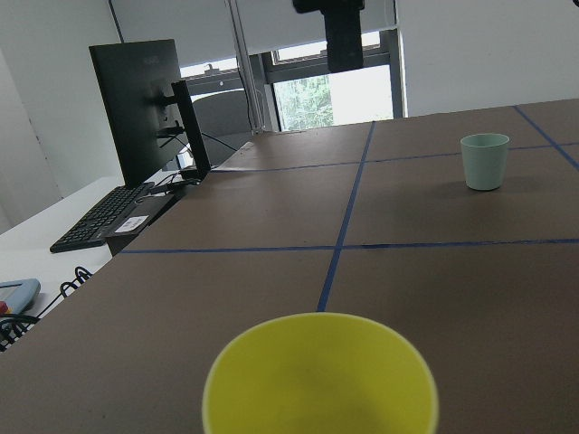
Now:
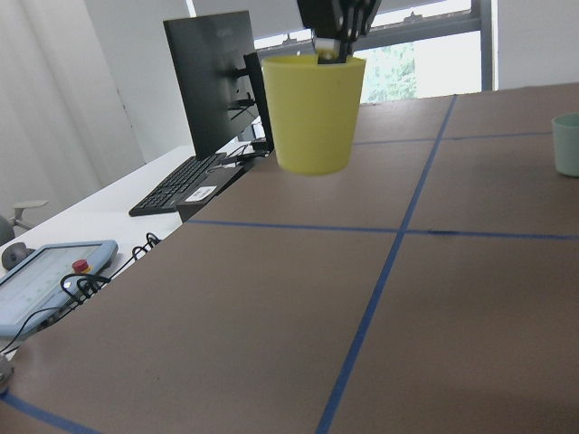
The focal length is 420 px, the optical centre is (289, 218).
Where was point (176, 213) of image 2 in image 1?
[105, 246]
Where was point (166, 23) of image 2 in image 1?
[92, 48]
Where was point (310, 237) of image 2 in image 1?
[251, 259]
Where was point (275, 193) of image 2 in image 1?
[211, 218]
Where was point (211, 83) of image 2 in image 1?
[139, 111]
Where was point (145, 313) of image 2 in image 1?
[82, 350]
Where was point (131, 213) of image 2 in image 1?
[53, 250]
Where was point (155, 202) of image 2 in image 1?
[79, 236]
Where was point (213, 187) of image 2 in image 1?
[145, 217]
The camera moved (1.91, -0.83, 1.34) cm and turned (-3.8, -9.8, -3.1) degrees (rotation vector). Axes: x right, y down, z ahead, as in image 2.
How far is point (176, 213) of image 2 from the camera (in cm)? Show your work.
Same point in image 1: (105, 246)
Lens distortion: small
With the camera's turn undone = (105, 246) rotated by (3.8, 9.8, 3.1) degrees = (185, 210)
Parallax in x = 185 − 176 = 9 px, too small to triangulate
Depth ≈ 108.6 cm
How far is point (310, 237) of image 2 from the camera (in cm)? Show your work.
Same point in image 1: (251, 259)
Lens distortion: small
With the camera's turn undone = (251, 259) rotated by (3.8, 9.8, 3.1) degrees = (322, 231)
Parallax in x = 322 − 310 = 12 px
Pixels from centre = 322 − 289 = 33 px
Depth = (focal length × move right − pixels from centre × move ahead) ÷ parallax = (420 × 1.91 − 33 × 1.34) ÷ 12 = (802.2 − 44.22) ÷ 12 = 757.98 ÷ 12 = 63.2 cm
